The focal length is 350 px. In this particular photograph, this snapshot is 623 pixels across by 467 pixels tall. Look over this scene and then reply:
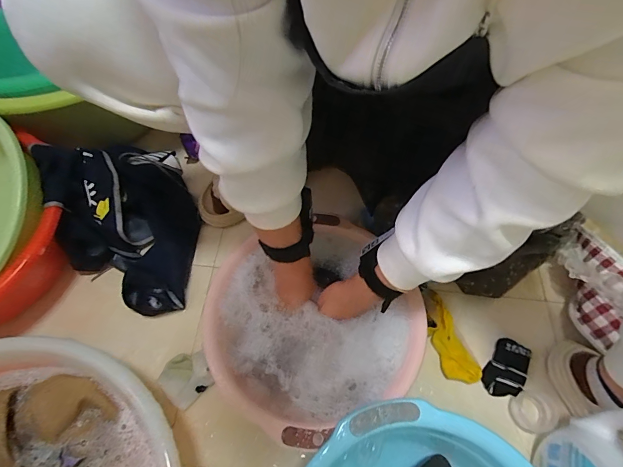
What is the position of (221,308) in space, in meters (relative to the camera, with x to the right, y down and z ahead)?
(-0.122, 0.102, 0.474)

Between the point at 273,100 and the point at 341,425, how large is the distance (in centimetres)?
36.0

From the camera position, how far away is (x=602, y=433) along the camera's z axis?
0.41 m

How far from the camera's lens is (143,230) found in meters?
0.60

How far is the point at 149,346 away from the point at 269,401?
0.22 meters

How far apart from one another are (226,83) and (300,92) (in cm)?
6.6

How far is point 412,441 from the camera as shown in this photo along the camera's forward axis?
1.471ft

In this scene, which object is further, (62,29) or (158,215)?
(158,215)

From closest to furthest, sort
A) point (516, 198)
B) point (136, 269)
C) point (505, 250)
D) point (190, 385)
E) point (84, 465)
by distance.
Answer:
point (516, 198), point (505, 250), point (84, 465), point (190, 385), point (136, 269)

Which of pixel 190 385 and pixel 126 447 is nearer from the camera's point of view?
pixel 126 447

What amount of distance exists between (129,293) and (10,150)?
25.1 cm

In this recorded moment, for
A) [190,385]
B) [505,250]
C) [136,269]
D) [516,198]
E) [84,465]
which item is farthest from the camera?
[136,269]

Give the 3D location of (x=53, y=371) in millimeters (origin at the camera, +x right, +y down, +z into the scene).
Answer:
(-311, 167, 422)

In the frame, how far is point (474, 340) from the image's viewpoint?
568 millimetres

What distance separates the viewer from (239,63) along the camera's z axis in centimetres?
26.2

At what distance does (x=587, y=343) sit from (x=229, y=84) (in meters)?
0.64

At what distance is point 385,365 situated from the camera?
1.482 feet

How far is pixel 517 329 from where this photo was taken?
58.5cm

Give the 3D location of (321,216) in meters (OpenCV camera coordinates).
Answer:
(0.015, -0.026, 0.551)

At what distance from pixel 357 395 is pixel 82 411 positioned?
327 mm

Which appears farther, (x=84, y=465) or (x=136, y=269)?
(x=136, y=269)

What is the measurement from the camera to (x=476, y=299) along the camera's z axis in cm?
61.1

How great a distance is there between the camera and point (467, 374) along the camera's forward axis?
1.738 feet
